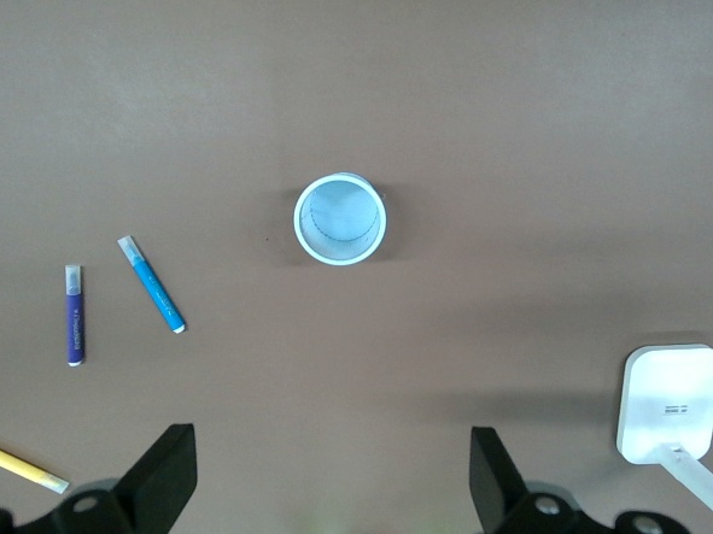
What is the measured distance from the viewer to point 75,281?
22.72 inches

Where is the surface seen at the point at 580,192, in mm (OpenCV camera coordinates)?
(264, -88, 539)

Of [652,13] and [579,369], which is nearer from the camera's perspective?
[652,13]

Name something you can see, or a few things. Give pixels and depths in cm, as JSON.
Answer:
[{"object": "blue cup", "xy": [340, 219], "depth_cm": 54.7}, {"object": "blue marker", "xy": [151, 285], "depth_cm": 57.3}]

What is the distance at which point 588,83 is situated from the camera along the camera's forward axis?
51.0 cm

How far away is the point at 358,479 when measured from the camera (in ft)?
2.114

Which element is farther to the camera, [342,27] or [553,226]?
[553,226]

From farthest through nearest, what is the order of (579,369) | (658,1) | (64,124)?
(579,369)
(64,124)
(658,1)

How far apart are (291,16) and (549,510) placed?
52.7 centimetres

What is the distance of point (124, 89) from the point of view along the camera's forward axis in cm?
52.5

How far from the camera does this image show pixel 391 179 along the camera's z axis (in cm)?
54.1

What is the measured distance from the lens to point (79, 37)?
513 mm

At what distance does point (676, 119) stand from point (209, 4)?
1.749ft

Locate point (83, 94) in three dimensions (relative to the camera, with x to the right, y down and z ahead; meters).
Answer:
(-0.305, -0.193, 0.527)

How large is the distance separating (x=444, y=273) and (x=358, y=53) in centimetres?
26.9

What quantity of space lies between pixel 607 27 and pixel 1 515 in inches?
24.16

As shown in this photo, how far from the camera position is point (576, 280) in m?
0.566

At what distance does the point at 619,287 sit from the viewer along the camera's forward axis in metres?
0.567
